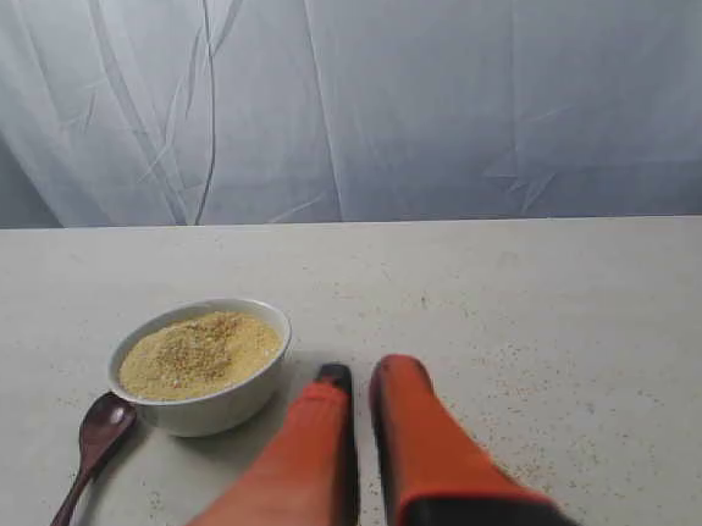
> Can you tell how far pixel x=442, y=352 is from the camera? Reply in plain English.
Its depth is about 19.1 inches.
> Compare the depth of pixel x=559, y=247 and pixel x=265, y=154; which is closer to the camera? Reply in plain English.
Looks like pixel x=559, y=247.
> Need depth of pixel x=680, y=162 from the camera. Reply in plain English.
Roughly 28.8 inches.
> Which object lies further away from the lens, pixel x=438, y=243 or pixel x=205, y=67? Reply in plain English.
It would be pixel x=205, y=67.
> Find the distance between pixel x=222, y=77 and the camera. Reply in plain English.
Close to 32.5 inches.
